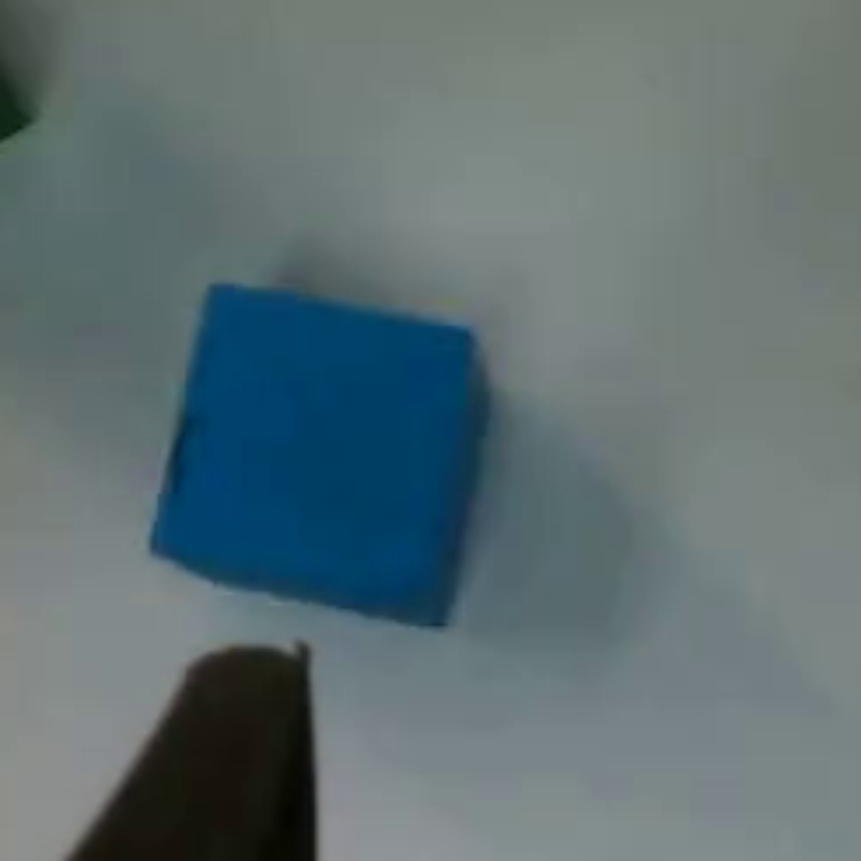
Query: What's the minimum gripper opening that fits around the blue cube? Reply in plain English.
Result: About 0.05m across.
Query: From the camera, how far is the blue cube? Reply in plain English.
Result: Roughly 0.37m.
